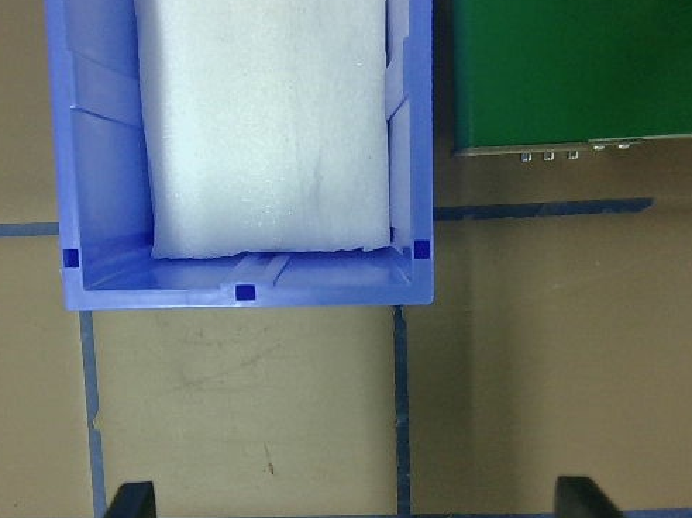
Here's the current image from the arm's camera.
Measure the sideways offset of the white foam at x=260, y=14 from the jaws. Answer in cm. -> 4.1cm to the left
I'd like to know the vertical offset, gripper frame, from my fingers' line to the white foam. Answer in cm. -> 19.1cm up
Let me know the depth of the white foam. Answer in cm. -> 43.7cm
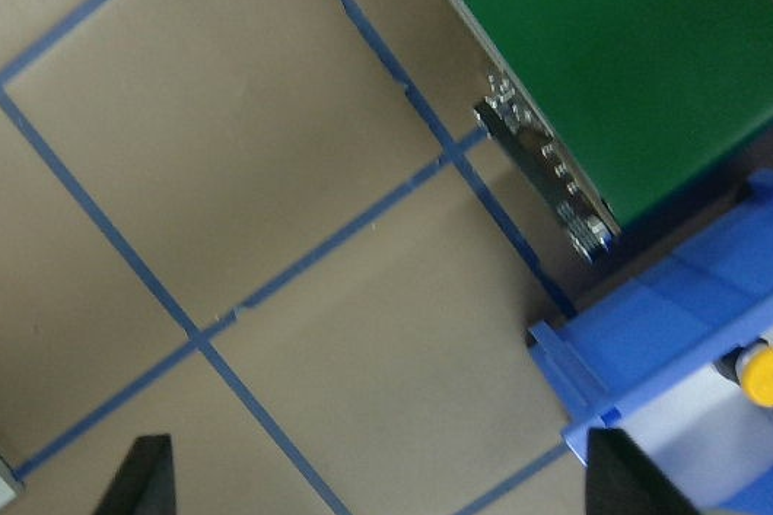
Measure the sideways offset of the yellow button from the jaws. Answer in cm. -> 25.2cm to the right
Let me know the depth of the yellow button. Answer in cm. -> 40.7cm
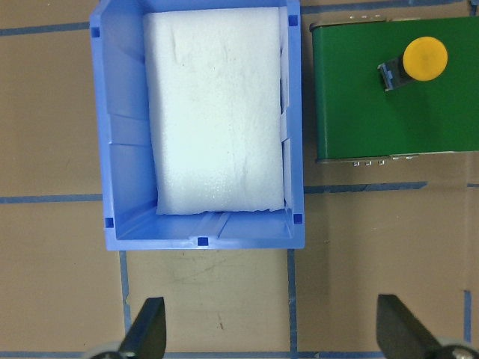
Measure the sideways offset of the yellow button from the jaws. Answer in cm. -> 14.9cm to the right
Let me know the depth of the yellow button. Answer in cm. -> 30.7cm
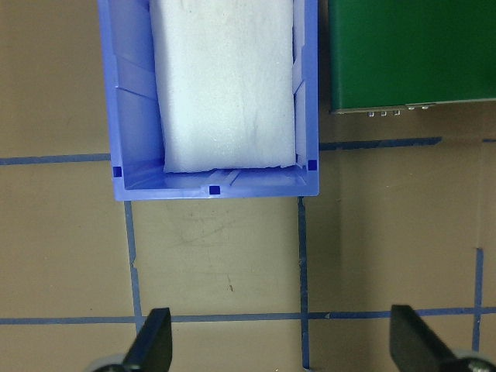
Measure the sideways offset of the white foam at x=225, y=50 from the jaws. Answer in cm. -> 4.5cm to the left
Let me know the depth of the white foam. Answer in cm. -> 43.1cm
